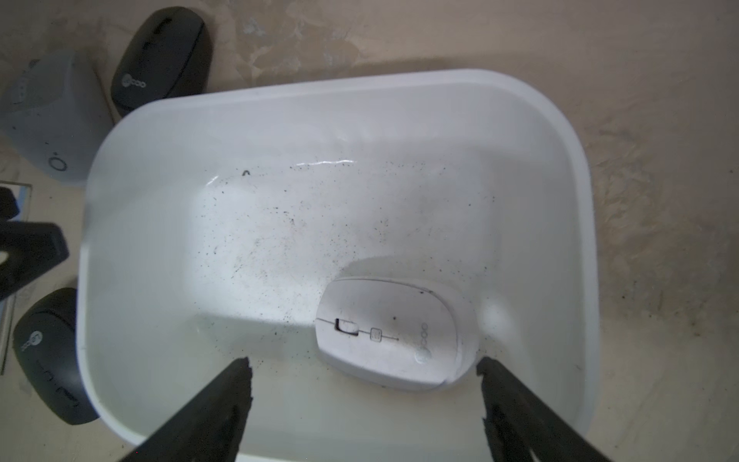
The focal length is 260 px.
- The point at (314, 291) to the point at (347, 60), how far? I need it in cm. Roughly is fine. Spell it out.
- Sixteen centimetres.
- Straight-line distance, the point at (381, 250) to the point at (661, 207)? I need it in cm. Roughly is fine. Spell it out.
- Seventeen centimetres.
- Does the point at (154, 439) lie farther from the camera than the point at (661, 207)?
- No.
